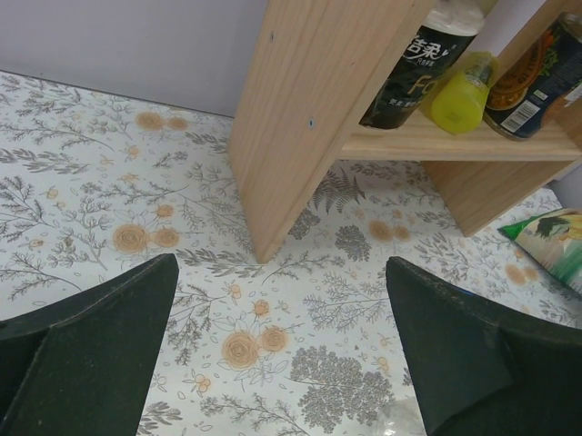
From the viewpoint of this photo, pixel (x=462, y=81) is 36.1 cm away.
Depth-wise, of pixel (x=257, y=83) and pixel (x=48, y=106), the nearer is pixel (x=257, y=83).
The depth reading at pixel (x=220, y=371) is 37.1 cm.
